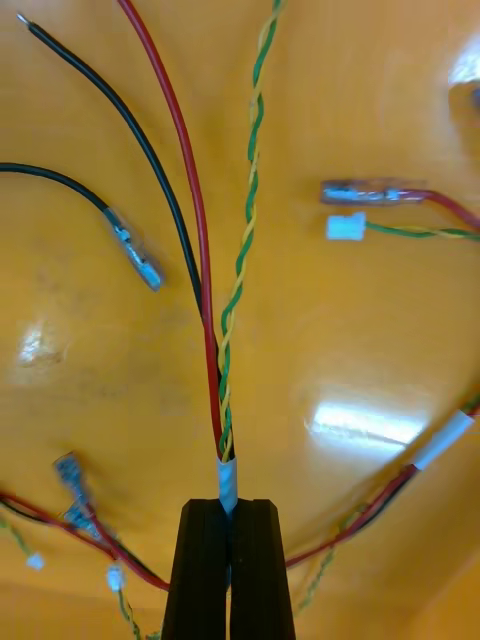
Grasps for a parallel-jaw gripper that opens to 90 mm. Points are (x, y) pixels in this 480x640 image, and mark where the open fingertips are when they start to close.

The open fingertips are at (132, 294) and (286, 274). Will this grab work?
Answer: No

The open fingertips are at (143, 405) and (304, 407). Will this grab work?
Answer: Yes

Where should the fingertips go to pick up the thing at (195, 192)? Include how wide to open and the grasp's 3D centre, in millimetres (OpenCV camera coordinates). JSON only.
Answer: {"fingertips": [[125, 304], [270, 447]], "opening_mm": 63, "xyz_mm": [-8, 18, 112]}

